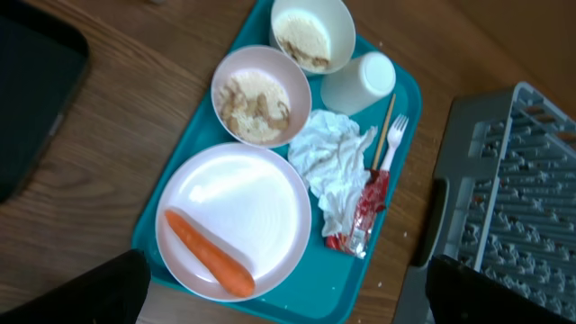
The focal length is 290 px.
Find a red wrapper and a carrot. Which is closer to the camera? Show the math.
Red wrapper: at (351, 243), depth ≈ 38.7 cm
Carrot: at (230, 274), depth ≈ 32.7 cm
Comparison: 32.7 < 38.7
Closer: carrot
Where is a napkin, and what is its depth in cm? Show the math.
Pixel: (328, 147)
Endpoints: (288, 159), (364, 186)
Apparent size = sqrt((364 - 288)^2 + (186 - 159)^2) = 81 px
Actual size ≈ 10.2 cm
Depth = focal length * actual size / apparent size = 290 * 10.2 / 81 = 36.5 cm
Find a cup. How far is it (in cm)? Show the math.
Pixel: (355, 86)
Endpoints: (324, 104), (392, 64)
Apparent size = sqrt((392 - 324)^2 + (104 - 64)^2) = 79 px
Actual size ≈ 10.1 cm
Depth = focal length * actual size / apparent size = 290 * 10.1 / 79 = 37.1 cm
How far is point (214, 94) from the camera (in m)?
0.32
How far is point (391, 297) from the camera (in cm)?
45.2
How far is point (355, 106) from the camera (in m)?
0.39
